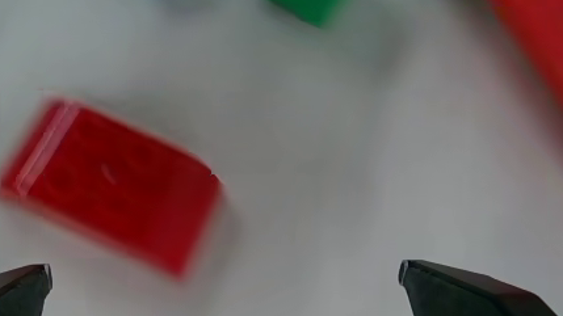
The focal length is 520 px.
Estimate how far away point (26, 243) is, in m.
0.16
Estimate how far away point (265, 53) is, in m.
0.19
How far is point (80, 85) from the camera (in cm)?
17.8
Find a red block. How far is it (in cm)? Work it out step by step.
Location: (87, 171)
Opposite edges: (24, 143), (205, 225)
Apparent size = sqrt((205 - 24)^2 + (225 - 143)^2) = 199 px
True size ≈ 6.1 cm
Depth = focal length * true size / apparent size = 520 * 6.1 / 199 = 15.9 cm
